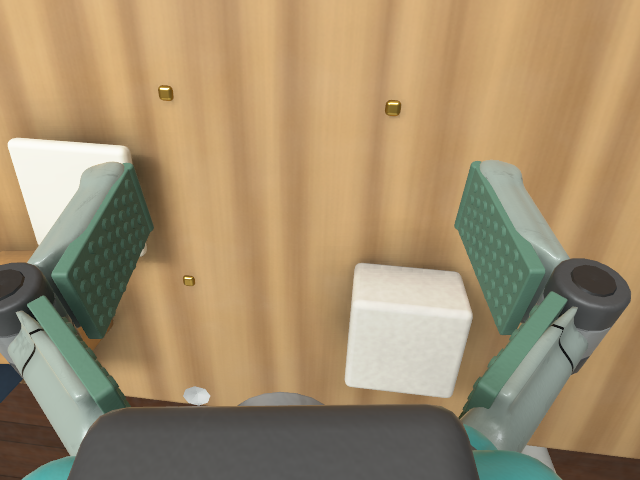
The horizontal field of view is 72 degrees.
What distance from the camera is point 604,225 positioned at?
0.304 metres

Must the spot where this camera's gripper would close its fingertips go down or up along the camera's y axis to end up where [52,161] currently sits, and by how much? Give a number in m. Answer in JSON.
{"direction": "up", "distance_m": 0.039}

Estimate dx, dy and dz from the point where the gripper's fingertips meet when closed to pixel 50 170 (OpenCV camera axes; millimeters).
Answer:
(-180, -33, 168)

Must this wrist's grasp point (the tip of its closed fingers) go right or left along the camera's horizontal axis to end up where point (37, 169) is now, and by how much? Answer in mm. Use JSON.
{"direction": "left", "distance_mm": 189}

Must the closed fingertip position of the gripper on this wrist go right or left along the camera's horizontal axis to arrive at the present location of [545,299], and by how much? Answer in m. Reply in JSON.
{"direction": "right", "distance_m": 0.051}

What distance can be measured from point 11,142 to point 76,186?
0.049 meters

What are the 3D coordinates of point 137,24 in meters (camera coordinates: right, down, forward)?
(-0.114, -0.134, 0.276)

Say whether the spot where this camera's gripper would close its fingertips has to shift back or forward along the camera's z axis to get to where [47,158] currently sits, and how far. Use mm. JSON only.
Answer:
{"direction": "forward", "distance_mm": 164}

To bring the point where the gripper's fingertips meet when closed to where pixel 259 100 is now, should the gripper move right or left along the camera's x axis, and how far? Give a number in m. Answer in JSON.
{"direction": "left", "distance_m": 0.035}

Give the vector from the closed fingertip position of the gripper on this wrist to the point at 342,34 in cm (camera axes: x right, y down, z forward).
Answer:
(1.8, -10.9, 13.0)

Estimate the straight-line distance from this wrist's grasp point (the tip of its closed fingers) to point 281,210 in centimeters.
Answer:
19.2

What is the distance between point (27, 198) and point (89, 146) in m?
0.068

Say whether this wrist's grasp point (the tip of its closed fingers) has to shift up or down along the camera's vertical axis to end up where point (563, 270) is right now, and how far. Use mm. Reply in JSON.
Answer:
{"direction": "down", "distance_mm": 21}

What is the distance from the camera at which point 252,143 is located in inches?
11.98

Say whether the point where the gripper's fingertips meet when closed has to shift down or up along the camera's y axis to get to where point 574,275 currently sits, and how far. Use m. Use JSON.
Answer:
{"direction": "down", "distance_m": 0.022}

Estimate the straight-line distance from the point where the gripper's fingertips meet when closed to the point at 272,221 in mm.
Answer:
198

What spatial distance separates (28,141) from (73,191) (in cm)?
4.2

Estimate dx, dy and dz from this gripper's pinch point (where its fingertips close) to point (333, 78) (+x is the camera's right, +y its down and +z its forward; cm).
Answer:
(1.3, -8.7, 14.3)

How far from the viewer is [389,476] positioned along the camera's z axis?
0.106ft

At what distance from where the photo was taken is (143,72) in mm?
290
